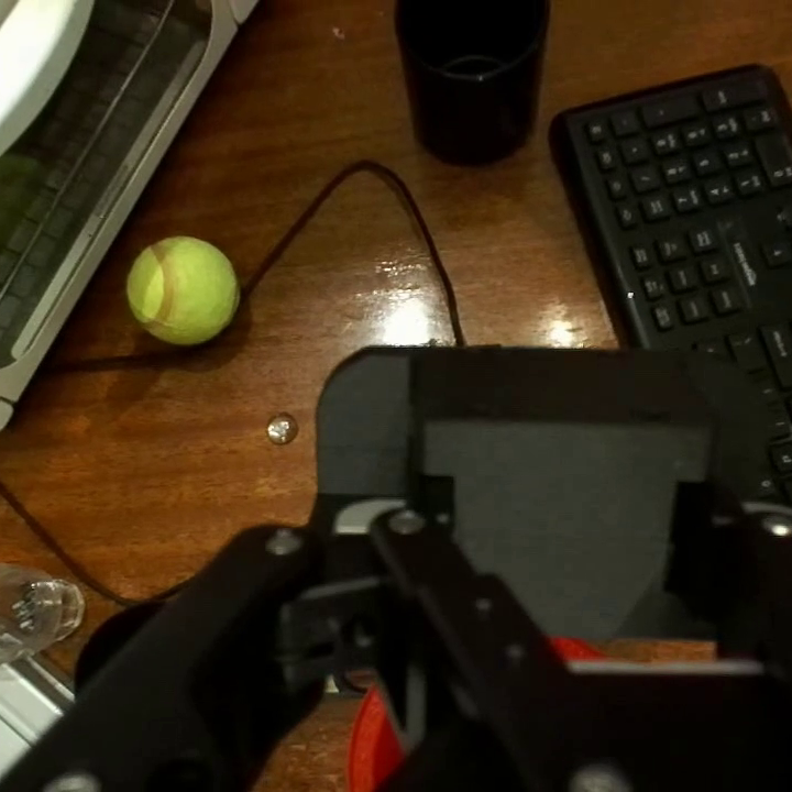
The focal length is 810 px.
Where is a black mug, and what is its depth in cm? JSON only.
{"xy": [469, 40], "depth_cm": 49.9}
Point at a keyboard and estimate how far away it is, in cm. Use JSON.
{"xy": [733, 284], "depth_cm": 45.6}
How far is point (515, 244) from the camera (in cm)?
49.4
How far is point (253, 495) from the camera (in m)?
0.479
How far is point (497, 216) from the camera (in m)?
0.499
